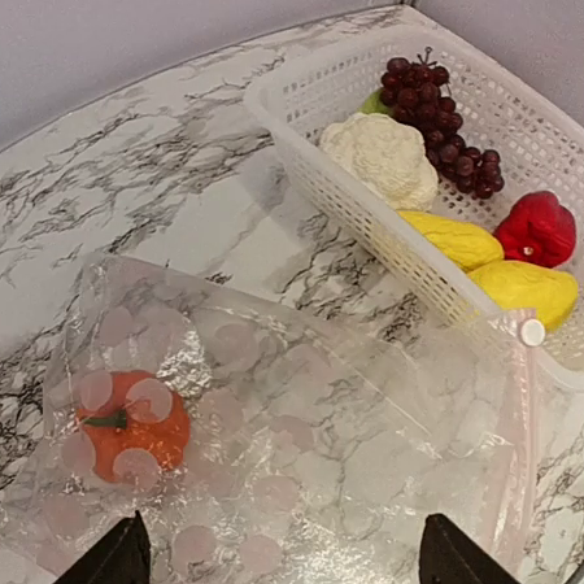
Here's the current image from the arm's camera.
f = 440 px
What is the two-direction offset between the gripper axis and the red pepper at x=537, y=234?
219 millimetres right; 13 millimetres up
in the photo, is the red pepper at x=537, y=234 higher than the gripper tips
yes
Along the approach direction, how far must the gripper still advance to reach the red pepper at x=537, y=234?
263 millimetres
